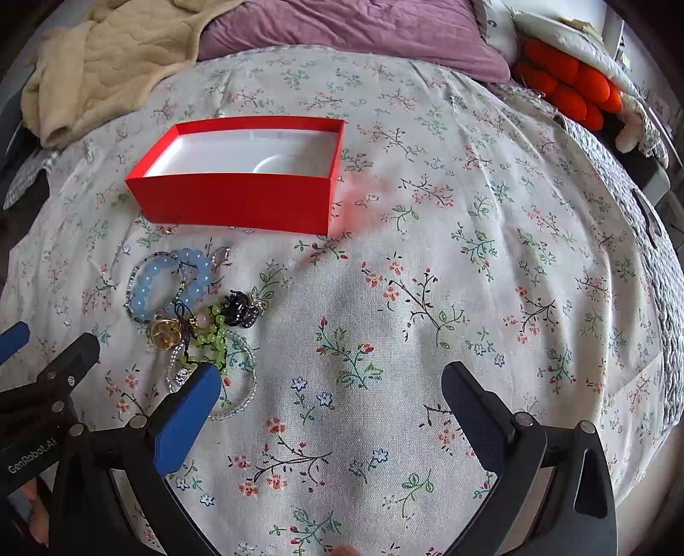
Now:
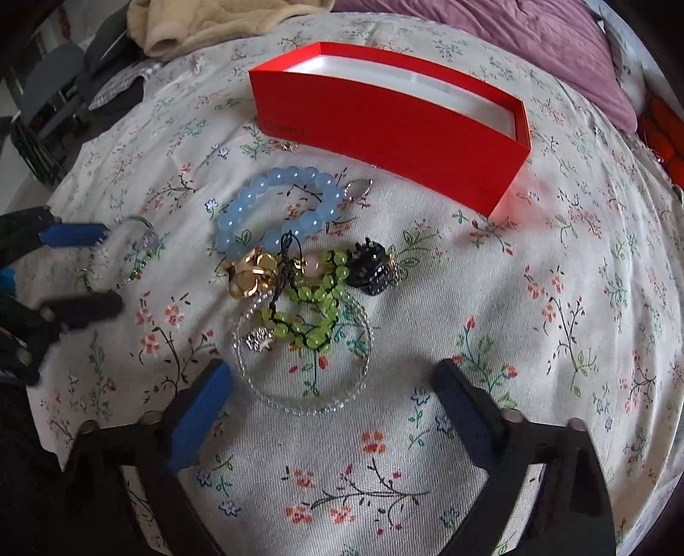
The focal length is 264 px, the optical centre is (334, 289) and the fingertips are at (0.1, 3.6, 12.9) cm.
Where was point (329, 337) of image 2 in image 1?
[224, 364]
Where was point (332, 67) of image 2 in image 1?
[189, 147]
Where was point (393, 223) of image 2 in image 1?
[251, 270]
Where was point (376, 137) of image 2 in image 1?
[224, 209]
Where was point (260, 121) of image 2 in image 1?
[146, 214]
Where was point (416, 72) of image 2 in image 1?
[253, 129]
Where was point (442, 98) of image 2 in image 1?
[275, 147]
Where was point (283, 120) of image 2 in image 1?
[161, 212]
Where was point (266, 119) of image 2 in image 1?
[149, 213]
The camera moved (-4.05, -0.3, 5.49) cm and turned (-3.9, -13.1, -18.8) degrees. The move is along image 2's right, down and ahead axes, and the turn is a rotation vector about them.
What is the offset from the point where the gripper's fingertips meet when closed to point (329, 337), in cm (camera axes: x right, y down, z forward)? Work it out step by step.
Match in image 1: (224, 364)
Lens distortion: too large to triangulate
Estimated depth: about 10.9 cm
Right of the camera = (x - centre x) * depth / focal length = (329 - 334) * 10.9 / 264 = -0.2 cm
Down from the camera = (y - centre y) * depth / focal length = (337 - 289) * 10.9 / 264 = 2.0 cm
Offset = (right, down, depth) - fingertips = (-0.2, 2.0, 10.9) - (0.1, 3.6, 12.9) = (-0.3, -1.6, -2.0) cm
Would closing now pinch that exact spot? no
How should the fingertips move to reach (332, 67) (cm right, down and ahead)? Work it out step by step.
Match in image 1: (189, 147)
Lens distortion: too large to triangulate
Estimated depth: about 16.0 cm
Right of the camera: about -0.2 cm
Down from the camera: about -18.3 cm
Offset = (right, down, depth) - fingertips = (-0.2, -18.3, 16.0) - (0.1, 3.6, 12.9) = (-0.3, -21.9, 3.1) cm
Would closing now pinch that exact spot? no
